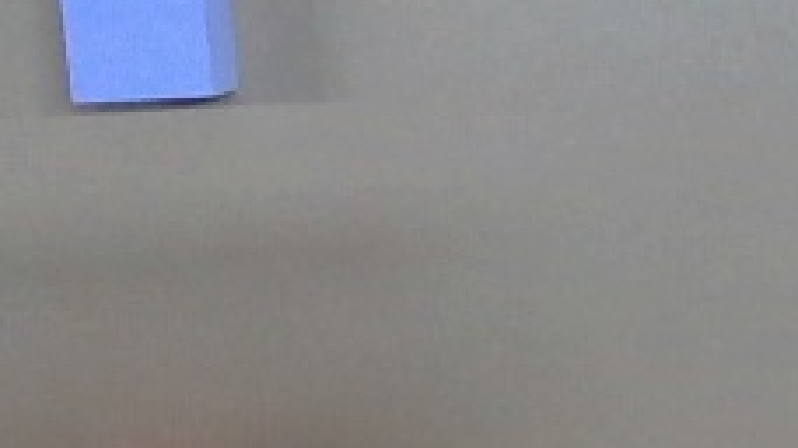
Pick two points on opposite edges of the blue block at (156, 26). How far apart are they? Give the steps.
Physical span ≈ 6.8 cm
Endpoints: (69, 31), (234, 23)
Span in the image = √((234 - 69)² + (31 - 23)²) = 165 px
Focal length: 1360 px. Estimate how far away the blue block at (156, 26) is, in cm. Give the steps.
Depth = focal length × physical span / span in the image = 1360 × 6.8 / 165 = 56.0 cm
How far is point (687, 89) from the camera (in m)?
0.625
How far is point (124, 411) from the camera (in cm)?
66.4
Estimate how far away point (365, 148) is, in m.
0.632
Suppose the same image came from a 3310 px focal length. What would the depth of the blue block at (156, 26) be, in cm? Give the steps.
Depth = focal length × physical span / span in the image = 3310 × 6.8 / 165 = 136.4 cm
